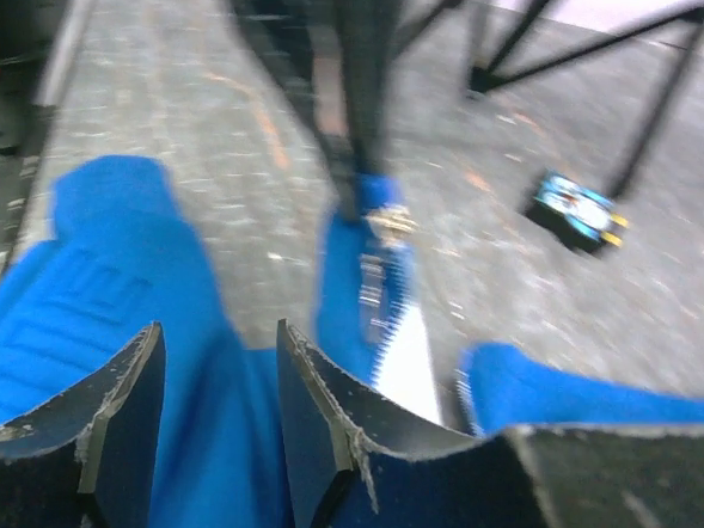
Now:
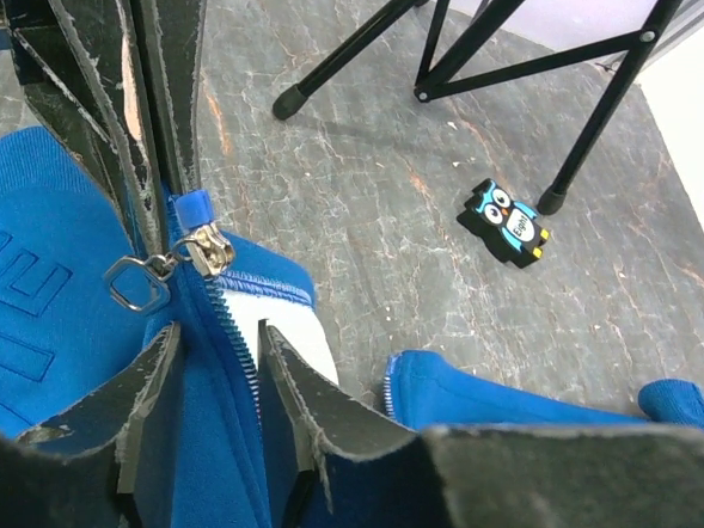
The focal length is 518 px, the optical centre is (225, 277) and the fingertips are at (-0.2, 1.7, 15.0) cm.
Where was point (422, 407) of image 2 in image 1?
[502, 402]
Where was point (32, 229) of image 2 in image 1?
[111, 248]
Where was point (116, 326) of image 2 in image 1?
[191, 330]
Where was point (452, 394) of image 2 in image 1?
[533, 388]
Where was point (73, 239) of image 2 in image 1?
[148, 254]
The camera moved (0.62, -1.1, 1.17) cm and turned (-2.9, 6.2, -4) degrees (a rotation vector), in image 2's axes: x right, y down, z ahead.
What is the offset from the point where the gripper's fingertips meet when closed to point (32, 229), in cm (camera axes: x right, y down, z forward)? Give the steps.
Match in image 1: (111, 248)
Lens distortion: small
Without the rotation = (111, 248) rotated by (2.9, -6.2, 4) degrees = (53, 210)
Disparity in x = 53 − 32 = 21 px
Pixels from centre = 53 − 225 = -172 px
Depth = (focal length × move right − pixels from centre × move ahead) ÷ disparity = (518 × 0.62 − (-172) × 1.17) ÷ 21 = (321.16 − (-201.24)) ÷ 21 = 522.4 ÷ 21 = 24.9 cm
Right of the camera = (x − centre x) × depth ÷ focal length = (32 − 225) × 24.9 ÷ 518 = -9.3 cm
Down from the camera = (y − centre y) × depth ÷ focal length = (229 − 277) × 24.9 ÷ 518 = -2.3 cm
Offset = (right, down, depth) − fingertips = (-9.3, -2.3, 24.9) − (-0.2, 1.7, 15.0) = (-9.1, -4.0, 9.9) cm
Would closing now pinch that exact spot? no
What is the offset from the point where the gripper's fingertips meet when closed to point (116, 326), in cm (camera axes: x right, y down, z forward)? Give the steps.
Match in image 1: (191, 330)
Lens distortion: small
Without the rotation = (191, 330) rotated by (2.9, -6.2, 4) degrees = (132, 300)
Disparity in y = 300 − 326 = -26 px
Pixels from centre = 300 − 277 = 23 px
Depth = (focal length × move down − pixels from centre × move ahead) ÷ disparity = (518 × (-1.1) − 23 × 1.17) ÷ (-26) = (-569.8 − 26.91) ÷ (-26) = -596.71 ÷ (-26) = 23.0 cm
Right of the camera = (x − centre x) × depth ÷ focal length = (116 − 225) × 23.0 ÷ 518 = -4.8 cm
Down from the camera = (y − centre y) × depth ÷ focal length = (326 − 277) × 23.0 ÷ 518 = 2.2 cm
Offset = (right, down, depth) − fingertips = (-4.8, 2.2, 23.0) − (-0.2, 1.7, 15.0) = (-4.6, 0.5, 8.0) cm
Would closing now pinch that exact spot? no
